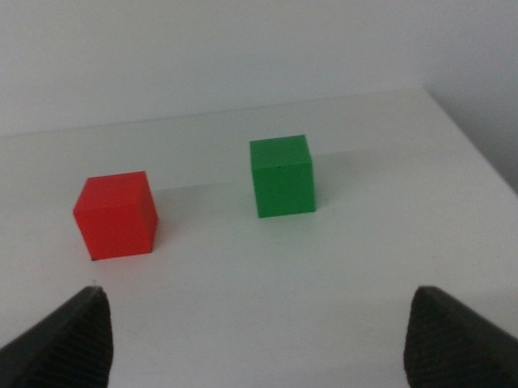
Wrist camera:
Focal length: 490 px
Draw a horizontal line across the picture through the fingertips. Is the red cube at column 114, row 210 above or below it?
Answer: Above.
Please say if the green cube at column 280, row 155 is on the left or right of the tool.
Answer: right
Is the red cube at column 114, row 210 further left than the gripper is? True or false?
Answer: True.
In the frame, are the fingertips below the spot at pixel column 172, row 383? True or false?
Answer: False.
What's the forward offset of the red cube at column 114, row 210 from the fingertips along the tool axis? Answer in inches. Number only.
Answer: 9.6
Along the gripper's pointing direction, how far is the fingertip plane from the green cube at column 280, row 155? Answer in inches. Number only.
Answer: 11.1
